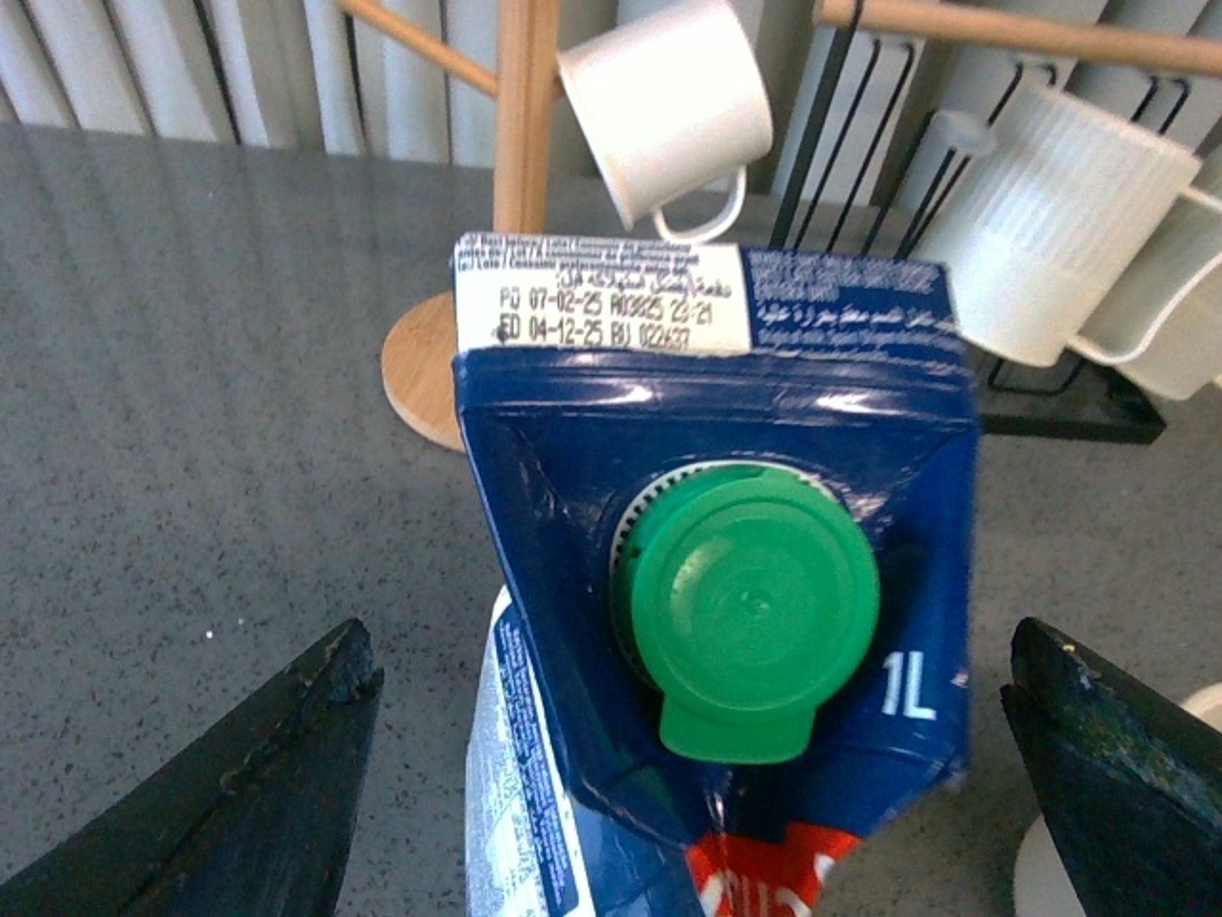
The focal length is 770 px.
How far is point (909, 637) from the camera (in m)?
0.085
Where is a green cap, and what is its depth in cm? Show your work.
Pixel: (747, 602)
Edge pixels: (749, 465), (749, 765)
Span in the image = 765 - 465 = 300 px
Real span ≈ 3.2 cm
Distance = focal length * real span / span in the image = 770 * 3.2 / 300 = 8.2 cm
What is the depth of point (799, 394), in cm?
8.8
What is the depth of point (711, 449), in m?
0.087
